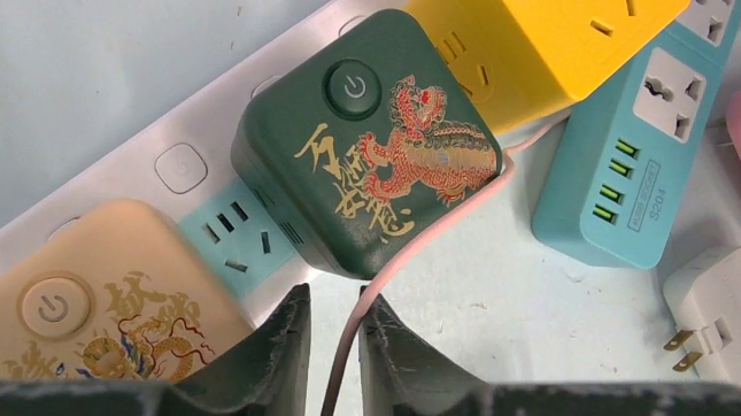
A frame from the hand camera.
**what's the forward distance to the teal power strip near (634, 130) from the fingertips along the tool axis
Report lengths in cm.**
Roughly 9.4 cm.

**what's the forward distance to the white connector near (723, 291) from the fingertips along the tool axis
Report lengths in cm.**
Roughly 5.7 cm.

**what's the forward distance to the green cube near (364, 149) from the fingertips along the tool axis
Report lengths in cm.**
Roughly 1.6 cm.

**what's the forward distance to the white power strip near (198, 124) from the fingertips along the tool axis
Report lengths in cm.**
Roughly 6.0 cm.

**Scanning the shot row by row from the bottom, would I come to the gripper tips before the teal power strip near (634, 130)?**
Yes.

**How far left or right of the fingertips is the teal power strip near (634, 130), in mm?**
Right by 132 mm.

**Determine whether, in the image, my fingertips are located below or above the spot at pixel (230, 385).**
Above.

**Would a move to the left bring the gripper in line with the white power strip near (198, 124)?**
Yes.

